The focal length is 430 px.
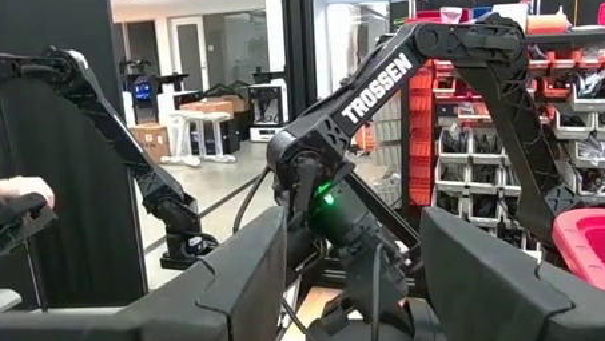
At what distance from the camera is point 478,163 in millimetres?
2066

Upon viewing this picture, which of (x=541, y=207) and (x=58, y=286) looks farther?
(x=58, y=286)

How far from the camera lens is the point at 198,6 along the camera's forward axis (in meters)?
5.083

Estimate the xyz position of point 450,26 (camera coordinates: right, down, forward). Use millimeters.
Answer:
(160, -155, 454)

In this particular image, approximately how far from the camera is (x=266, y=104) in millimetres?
5236

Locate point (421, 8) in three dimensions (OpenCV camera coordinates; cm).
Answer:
(101.1, -137.5, 358.5)

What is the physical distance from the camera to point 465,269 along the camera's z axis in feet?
0.262

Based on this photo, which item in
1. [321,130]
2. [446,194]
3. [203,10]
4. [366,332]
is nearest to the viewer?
[321,130]

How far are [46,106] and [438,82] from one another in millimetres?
1821

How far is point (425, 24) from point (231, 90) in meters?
4.889

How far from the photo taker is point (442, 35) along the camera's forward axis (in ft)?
1.484

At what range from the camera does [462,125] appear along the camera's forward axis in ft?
6.923

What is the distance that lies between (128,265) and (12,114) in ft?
2.678

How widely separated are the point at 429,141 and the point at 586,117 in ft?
2.405

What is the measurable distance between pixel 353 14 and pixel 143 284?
4.215 metres

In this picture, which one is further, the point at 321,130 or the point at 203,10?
the point at 203,10

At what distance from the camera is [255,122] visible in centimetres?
526.2

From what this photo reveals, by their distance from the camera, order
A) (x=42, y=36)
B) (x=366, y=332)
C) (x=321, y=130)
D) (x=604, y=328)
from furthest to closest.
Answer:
(x=42, y=36), (x=366, y=332), (x=321, y=130), (x=604, y=328)

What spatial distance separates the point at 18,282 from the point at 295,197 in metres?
2.050

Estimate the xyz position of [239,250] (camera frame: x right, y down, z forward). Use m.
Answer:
(-0.011, 0.014, 0.079)

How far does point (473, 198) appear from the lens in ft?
7.000

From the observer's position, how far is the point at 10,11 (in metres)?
1.765

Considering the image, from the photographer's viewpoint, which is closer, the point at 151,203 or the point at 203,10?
the point at 151,203
